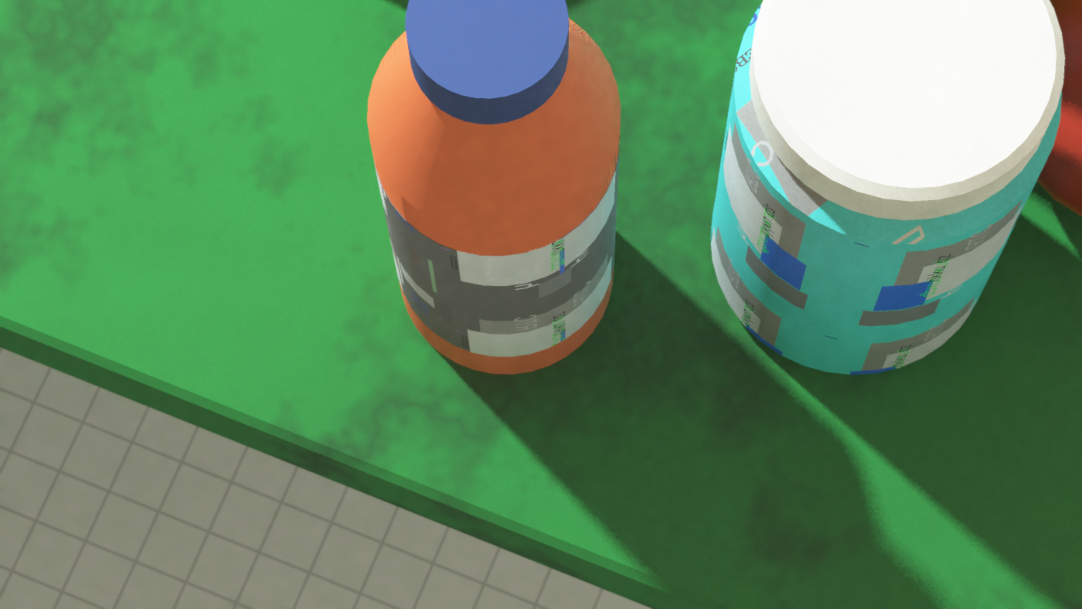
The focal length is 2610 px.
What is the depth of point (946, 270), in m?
0.54
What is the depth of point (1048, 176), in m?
0.59
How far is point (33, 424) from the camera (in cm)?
150.1
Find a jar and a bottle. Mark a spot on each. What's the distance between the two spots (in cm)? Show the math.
Jar: pixel (879, 169), depth: about 49.8 cm
Bottle: pixel (498, 178), depth: about 50.2 cm
Offset across the image: about 7.3 cm
Depth offset = 50.2 - 49.8 = 0.4 cm
Straight-line distance = sqrt(offset across the image^2 + depth offset^2) = sqrt(7.3^2 + 0.4^2) = 7.3 cm
